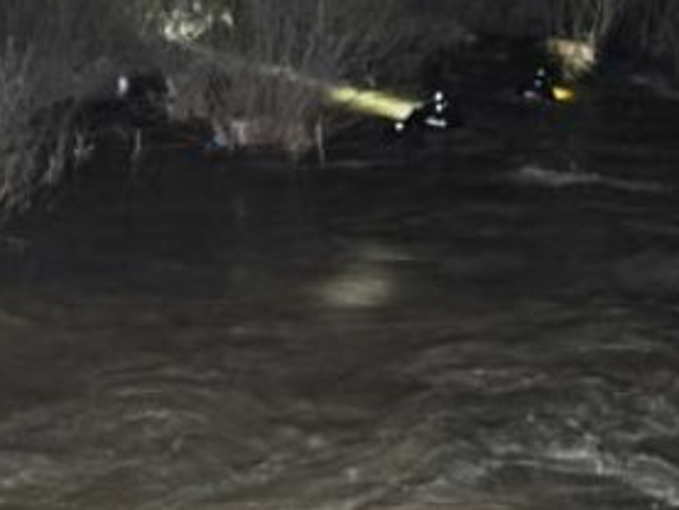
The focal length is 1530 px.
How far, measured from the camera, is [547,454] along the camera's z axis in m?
10.2

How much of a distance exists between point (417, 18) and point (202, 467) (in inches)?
861

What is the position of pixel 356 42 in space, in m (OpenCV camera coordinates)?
(0.26, -3.29, 23.93)

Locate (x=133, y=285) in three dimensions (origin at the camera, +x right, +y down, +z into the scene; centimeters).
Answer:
(-197, 29, 1449)

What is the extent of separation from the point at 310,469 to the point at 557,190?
1061 centimetres

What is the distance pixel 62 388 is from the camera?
1122 centimetres

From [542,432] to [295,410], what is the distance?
5.74ft

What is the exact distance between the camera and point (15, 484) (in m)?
9.30

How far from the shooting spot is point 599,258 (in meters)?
16.2

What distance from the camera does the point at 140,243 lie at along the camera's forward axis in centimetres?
1623

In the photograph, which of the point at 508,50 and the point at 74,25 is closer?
the point at 74,25

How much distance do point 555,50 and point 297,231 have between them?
54.5ft

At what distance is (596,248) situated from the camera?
16.6 metres

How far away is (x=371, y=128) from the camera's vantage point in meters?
23.7

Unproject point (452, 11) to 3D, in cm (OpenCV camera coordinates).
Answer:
(275, -597, 3793)

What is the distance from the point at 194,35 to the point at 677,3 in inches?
437

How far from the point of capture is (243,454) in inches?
395

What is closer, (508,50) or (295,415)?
(295,415)

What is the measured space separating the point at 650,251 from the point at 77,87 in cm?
1055

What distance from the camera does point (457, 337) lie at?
13.0m

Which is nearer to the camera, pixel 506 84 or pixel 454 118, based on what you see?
pixel 454 118

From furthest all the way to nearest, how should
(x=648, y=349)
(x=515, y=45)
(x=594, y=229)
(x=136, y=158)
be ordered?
(x=515, y=45), (x=136, y=158), (x=594, y=229), (x=648, y=349)

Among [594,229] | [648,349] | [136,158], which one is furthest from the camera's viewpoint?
[136,158]
